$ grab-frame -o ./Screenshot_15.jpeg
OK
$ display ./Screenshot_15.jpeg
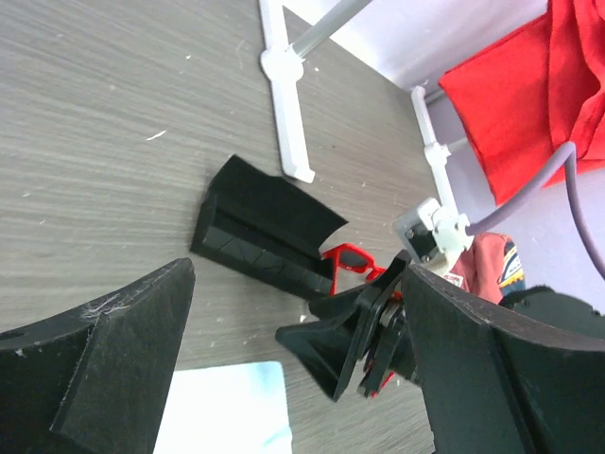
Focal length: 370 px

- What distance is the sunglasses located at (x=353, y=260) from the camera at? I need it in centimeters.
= 46
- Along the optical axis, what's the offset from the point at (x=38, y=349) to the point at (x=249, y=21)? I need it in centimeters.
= 46
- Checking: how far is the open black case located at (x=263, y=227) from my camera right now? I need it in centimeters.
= 39
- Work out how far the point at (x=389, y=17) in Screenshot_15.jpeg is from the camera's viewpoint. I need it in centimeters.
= 69
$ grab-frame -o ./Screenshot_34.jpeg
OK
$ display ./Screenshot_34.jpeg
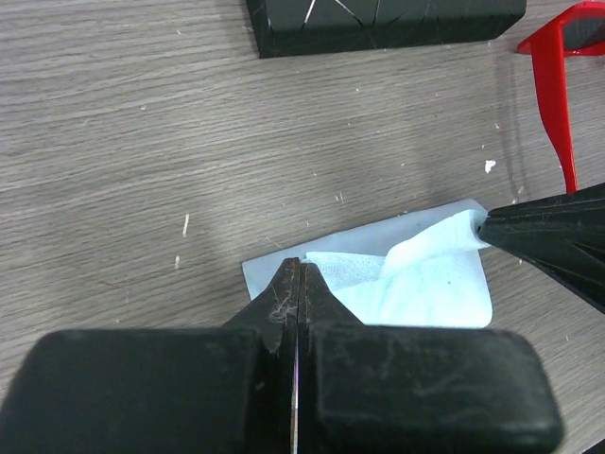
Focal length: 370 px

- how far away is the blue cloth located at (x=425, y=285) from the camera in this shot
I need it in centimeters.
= 21
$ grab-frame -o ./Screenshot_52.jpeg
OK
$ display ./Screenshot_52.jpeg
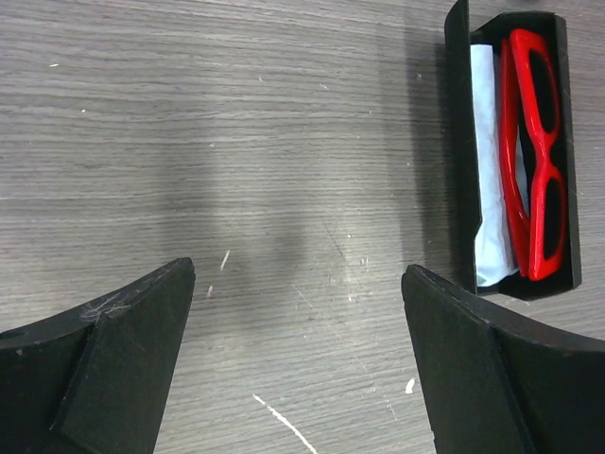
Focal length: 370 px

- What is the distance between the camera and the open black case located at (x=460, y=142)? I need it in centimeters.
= 21
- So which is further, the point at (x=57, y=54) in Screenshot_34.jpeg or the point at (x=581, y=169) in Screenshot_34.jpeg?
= point at (x=581, y=169) in Screenshot_34.jpeg
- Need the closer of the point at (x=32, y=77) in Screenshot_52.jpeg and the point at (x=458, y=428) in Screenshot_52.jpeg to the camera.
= point at (x=458, y=428) in Screenshot_52.jpeg
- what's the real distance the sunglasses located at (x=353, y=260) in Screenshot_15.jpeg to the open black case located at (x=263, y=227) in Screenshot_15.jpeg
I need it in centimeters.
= 14
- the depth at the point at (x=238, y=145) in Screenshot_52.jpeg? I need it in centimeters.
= 19
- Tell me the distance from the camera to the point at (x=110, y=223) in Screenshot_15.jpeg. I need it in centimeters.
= 29
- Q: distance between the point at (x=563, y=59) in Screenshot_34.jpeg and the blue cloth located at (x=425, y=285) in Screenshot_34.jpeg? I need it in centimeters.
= 15
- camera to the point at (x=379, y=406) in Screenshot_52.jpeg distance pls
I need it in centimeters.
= 22
